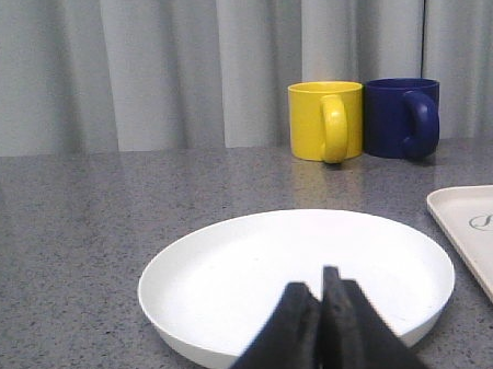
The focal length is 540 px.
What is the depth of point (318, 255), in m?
0.384
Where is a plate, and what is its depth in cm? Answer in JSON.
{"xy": [209, 291], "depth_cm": 34.1}
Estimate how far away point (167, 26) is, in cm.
66.9
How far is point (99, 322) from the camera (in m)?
0.312
